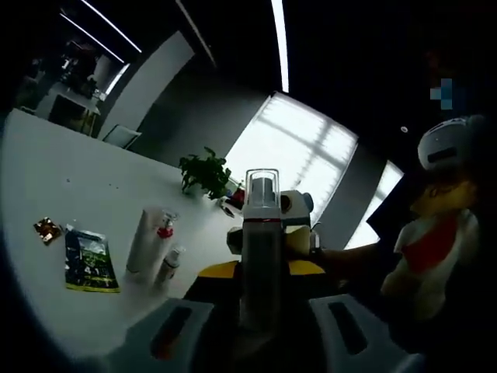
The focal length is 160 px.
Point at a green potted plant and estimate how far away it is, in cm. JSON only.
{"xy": [206, 175], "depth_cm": 101.1}
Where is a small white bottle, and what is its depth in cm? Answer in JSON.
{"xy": [169, 264], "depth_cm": 26.4}
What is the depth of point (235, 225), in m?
1.07
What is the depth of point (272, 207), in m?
0.12
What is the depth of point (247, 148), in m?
2.69
